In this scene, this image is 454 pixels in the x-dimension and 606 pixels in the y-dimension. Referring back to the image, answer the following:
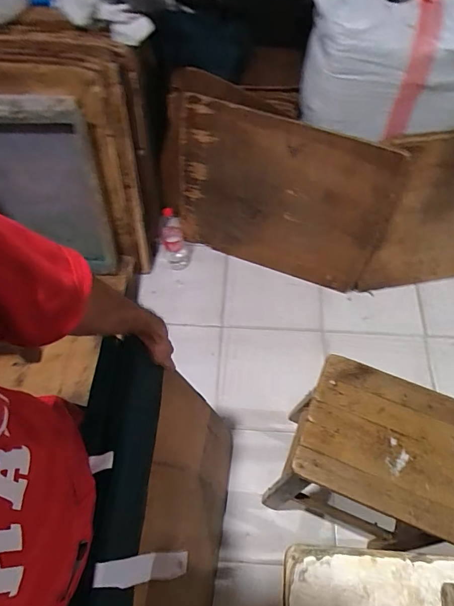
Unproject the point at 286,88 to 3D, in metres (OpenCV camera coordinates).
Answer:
(0.205, -0.739, 1.430)

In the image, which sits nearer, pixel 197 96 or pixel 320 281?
pixel 197 96

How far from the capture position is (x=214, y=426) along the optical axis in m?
1.11

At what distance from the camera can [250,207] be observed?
162.1 cm

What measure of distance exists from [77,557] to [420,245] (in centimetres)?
160.3

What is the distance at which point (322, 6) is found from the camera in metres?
1.18

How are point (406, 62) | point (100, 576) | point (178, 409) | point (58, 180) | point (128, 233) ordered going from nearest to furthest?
point (100, 576) < point (178, 409) < point (406, 62) < point (58, 180) < point (128, 233)

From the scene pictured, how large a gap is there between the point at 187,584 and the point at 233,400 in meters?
0.67

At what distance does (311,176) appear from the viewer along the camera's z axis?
4.797 feet

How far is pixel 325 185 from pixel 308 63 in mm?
385

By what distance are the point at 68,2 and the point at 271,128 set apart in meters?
0.71

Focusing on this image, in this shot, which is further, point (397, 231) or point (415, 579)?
point (397, 231)

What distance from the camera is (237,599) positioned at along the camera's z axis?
3.781 feet

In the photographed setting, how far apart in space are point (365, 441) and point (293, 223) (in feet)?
3.20

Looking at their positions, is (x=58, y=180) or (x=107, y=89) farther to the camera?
(x=58, y=180)

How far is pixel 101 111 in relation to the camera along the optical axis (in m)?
1.25

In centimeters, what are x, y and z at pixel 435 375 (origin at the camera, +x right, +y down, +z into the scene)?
(80.0, 28.0, 153.3)

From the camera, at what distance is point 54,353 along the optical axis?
136.1 centimetres

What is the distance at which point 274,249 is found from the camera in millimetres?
1709

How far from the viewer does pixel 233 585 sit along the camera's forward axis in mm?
1171

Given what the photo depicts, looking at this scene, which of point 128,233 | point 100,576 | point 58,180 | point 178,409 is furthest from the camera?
point 128,233

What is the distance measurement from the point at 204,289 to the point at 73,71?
863mm

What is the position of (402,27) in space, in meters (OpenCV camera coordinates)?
(0.458, -0.715, 1.077)
